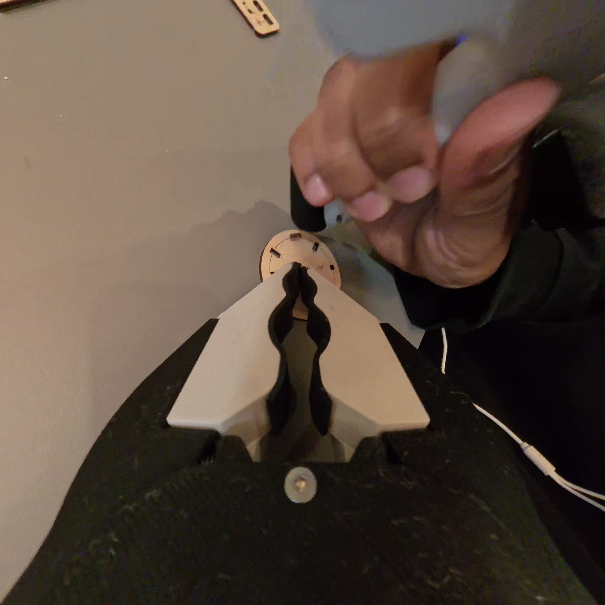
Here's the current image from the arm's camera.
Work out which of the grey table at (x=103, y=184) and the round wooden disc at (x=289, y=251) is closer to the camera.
The grey table is in front.
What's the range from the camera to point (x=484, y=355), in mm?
It's about 199 mm away.
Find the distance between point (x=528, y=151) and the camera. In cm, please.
8.8 cm, roughly.
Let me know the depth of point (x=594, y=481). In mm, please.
It's roughly 140 mm from the lens.
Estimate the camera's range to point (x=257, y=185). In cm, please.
Estimated at 15.3 cm.
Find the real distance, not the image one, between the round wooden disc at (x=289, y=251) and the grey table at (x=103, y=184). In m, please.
It's about 0.089 m.
